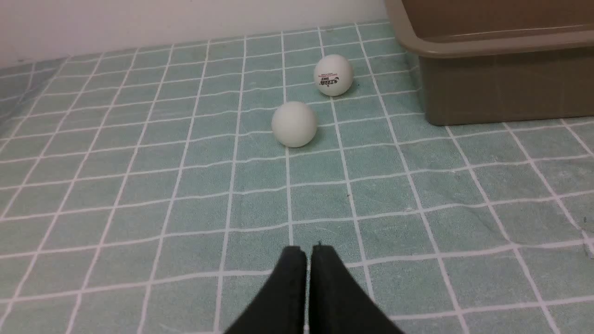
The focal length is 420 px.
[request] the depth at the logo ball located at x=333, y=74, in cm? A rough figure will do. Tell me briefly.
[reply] The logo ball located at x=333, y=74 is at a depth of 41 centimeters.
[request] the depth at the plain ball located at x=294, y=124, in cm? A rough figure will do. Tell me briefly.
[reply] The plain ball located at x=294, y=124 is at a depth of 35 centimeters.
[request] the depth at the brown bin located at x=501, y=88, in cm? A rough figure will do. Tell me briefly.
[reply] The brown bin located at x=501, y=88 is at a depth of 33 centimeters.
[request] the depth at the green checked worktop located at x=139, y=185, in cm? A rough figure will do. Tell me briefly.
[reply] The green checked worktop located at x=139, y=185 is at a depth of 35 centimeters.
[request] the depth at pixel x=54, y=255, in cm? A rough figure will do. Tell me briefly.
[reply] Pixel x=54, y=255 is at a depth of 30 centimeters.
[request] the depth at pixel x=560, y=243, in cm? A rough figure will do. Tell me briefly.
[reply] Pixel x=560, y=243 is at a depth of 27 centimeters.
